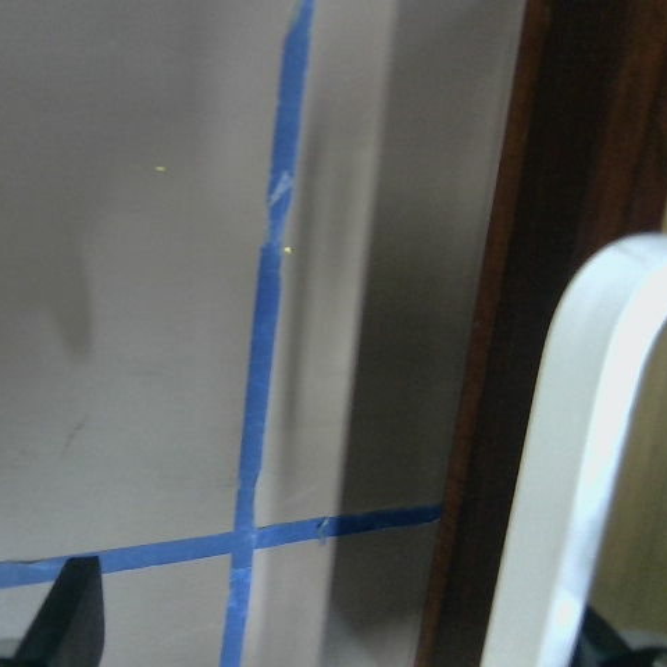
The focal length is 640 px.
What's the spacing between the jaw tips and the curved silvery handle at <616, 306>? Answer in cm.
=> 9.5 cm.
